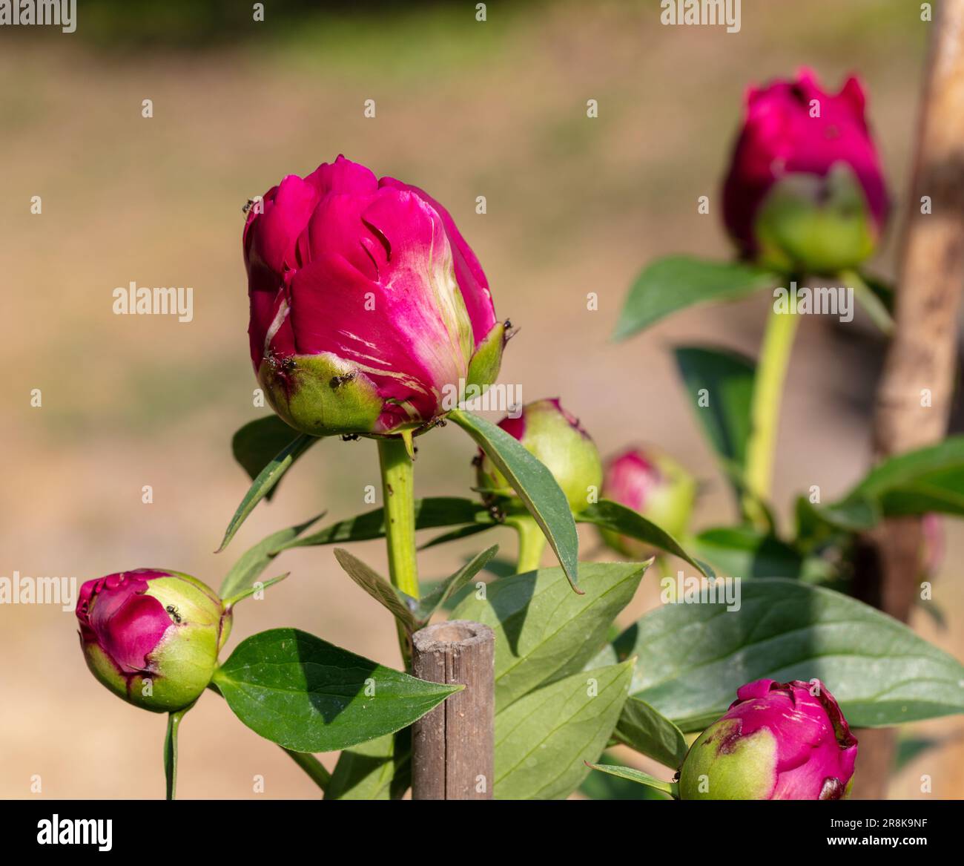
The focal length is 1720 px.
Measure the straight-line distance from the unopened flower bud at (772, 747) to the magenta flower bud at (363, 303).
Around 11.8 cm.
Checking: how far is the unopened flower bud at (772, 747) from my camera right now?
About 33.7 cm.
How far is the wooden stake at (458, 715) from me, looking through this camera?
The depth is 35.3 cm.
